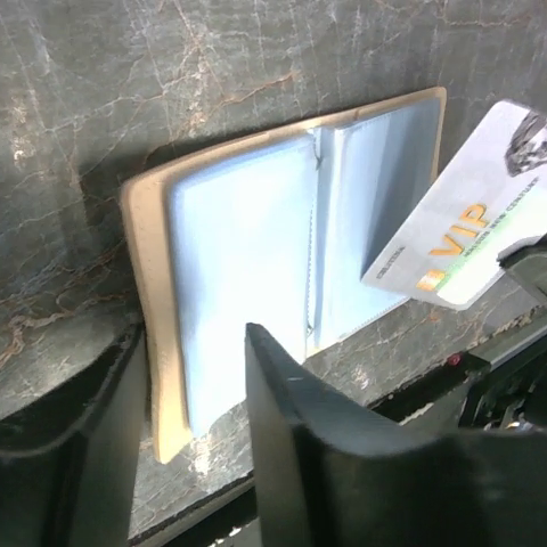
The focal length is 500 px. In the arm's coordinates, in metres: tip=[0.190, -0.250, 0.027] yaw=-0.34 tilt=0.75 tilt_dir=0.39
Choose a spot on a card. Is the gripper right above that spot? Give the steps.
Card: at (530, 162)
Spot straight below the gripper: (180, 325)
Offset right in the image ≈ 0.117 m
Offset up in the image ≈ 0.045 m
Image right, in the arm's axes = (cos(yaw), sin(yaw)) = (cos(-0.34), sin(-0.34)) = (0.943, -0.333)
Image up, in the arm's axes = (-sin(yaw), cos(yaw)) = (0.333, 0.943)
Move = offset right × image right + offset up × image up = 0.117 × (0.943, -0.333) + 0.045 × (0.333, 0.943) = (0.125, 0.003) m
Target = tip + move = (0.190, -0.250) + (0.125, 0.003) = (0.315, -0.247) m
Length of the move = √(0.125² + 0.003²) = 0.125 m
Lined up (within 0.02 m)? 0.125 ≥ 0.02, so no
